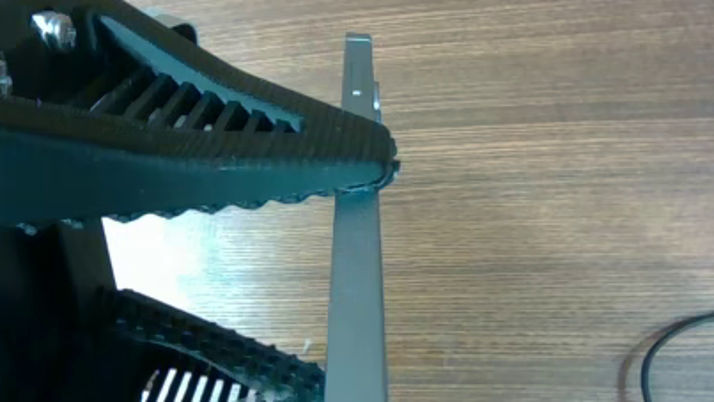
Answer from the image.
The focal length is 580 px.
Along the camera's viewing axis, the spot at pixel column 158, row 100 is 11 centimeters out.
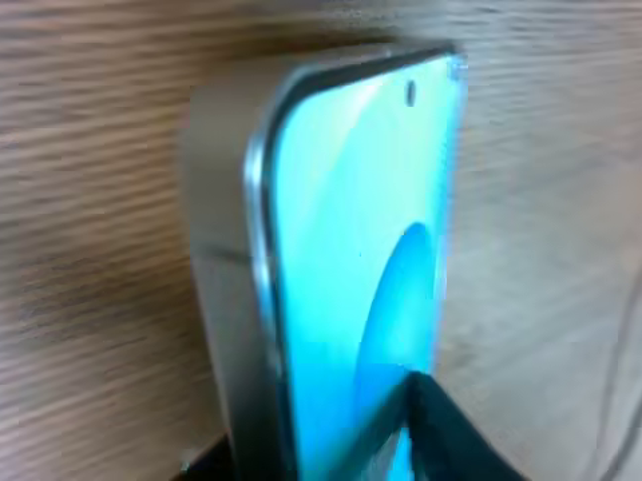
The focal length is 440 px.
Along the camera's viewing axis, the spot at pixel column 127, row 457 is 10 centimeters out.
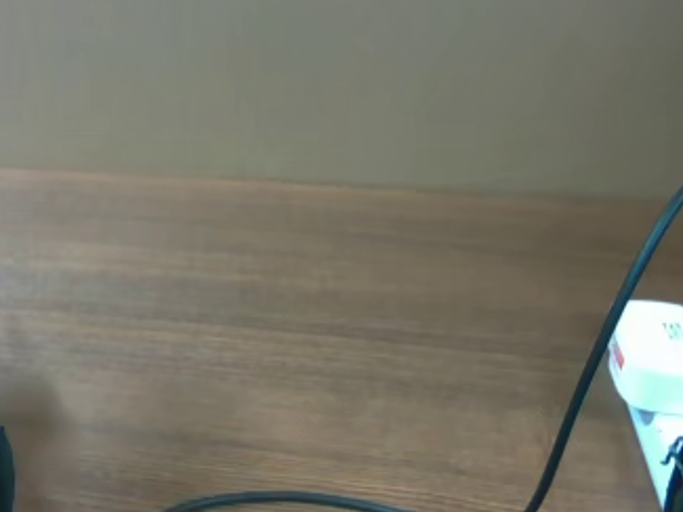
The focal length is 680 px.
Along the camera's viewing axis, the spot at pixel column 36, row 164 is 67 centimeters out.
